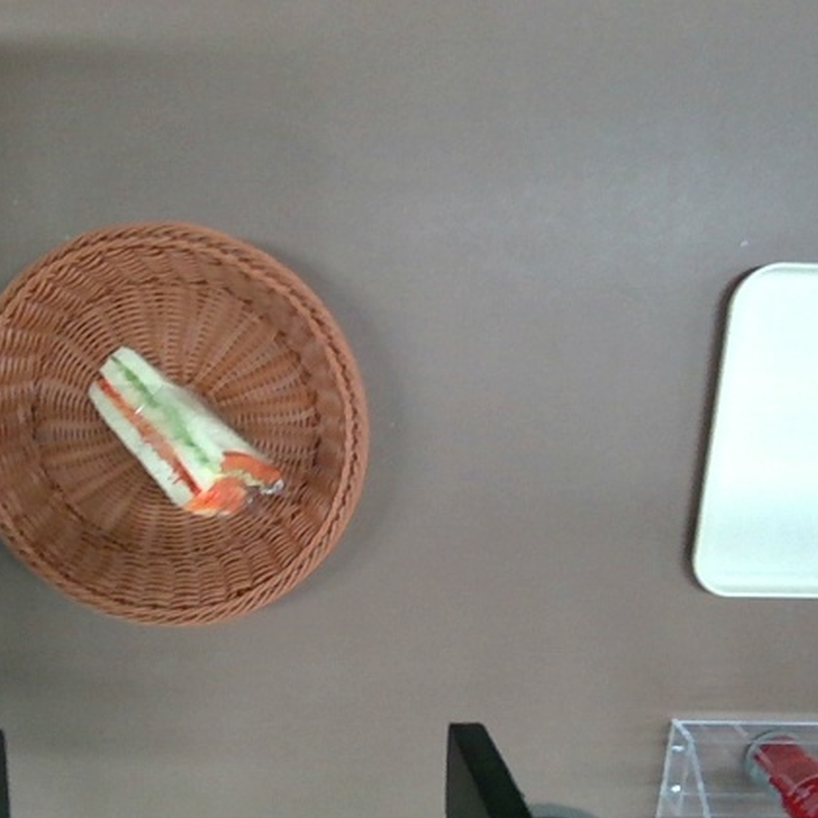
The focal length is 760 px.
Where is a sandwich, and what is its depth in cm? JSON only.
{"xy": [181, 434], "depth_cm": 49.0}
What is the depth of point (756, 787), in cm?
67.4
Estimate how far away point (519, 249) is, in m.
0.559
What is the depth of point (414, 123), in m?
0.537
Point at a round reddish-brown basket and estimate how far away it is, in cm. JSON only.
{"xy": [41, 486], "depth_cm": 58.2}
